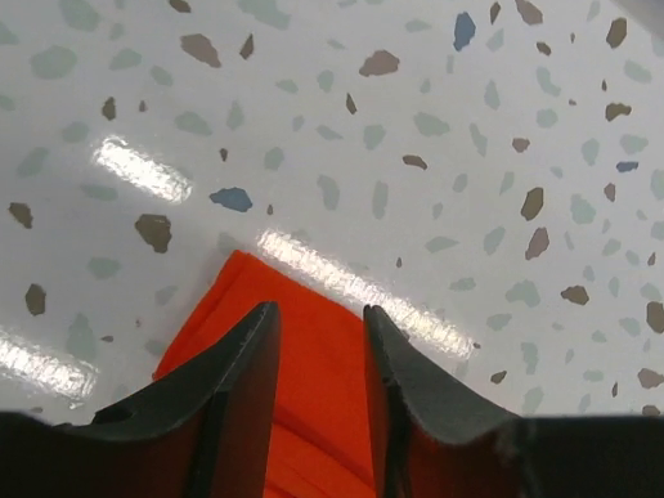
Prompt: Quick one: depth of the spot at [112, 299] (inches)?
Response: Maybe 9.2 inches.

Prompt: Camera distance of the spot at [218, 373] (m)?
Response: I'd say 0.094 metres.

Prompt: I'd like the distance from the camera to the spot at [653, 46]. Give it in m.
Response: The camera is 0.297 metres from the spot at [653, 46].

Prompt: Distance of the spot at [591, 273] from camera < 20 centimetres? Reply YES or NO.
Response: NO

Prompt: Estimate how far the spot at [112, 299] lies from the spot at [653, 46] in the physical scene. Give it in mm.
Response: roughly 339 millimetres

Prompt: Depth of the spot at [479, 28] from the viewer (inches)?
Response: I'd estimate 10.6 inches.

